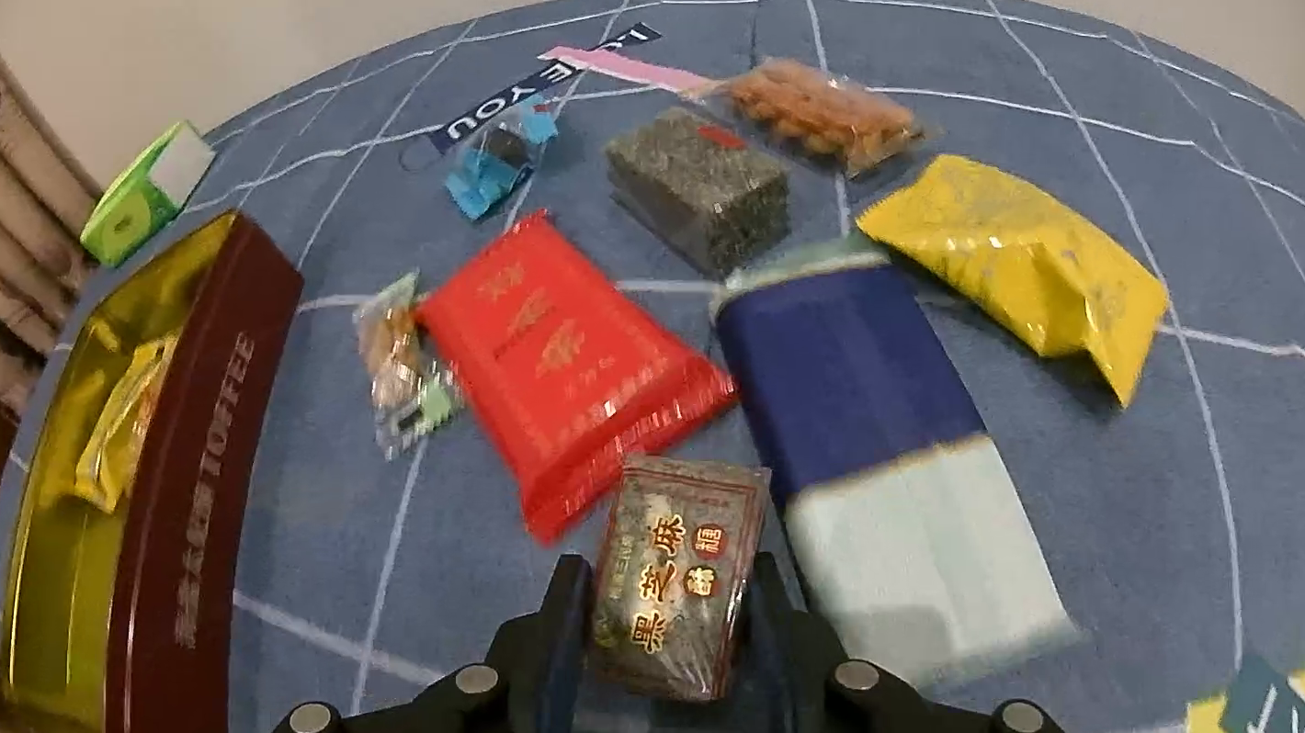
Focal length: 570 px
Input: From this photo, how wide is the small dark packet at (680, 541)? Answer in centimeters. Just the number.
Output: 3.0
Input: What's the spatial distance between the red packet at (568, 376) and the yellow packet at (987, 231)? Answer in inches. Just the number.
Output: 4.9
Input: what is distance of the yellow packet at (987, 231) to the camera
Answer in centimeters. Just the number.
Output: 13.5
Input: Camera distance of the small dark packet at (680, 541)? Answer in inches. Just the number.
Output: 4.4
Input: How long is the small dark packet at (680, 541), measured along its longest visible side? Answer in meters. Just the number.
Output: 0.049
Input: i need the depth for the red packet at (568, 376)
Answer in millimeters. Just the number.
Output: 145
